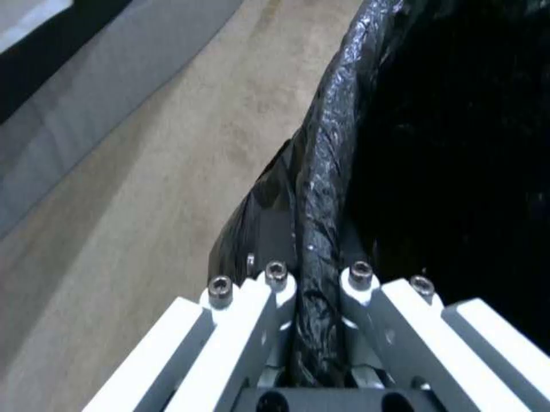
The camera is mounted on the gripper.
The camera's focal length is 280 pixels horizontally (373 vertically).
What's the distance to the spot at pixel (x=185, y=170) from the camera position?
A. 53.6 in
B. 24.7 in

B.

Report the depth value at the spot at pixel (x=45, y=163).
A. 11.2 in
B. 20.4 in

B.

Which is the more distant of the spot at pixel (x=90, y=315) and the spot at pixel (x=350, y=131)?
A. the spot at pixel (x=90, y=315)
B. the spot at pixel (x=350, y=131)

A.

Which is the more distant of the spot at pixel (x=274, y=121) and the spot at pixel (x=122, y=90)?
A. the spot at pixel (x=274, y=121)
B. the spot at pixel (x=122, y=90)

A.

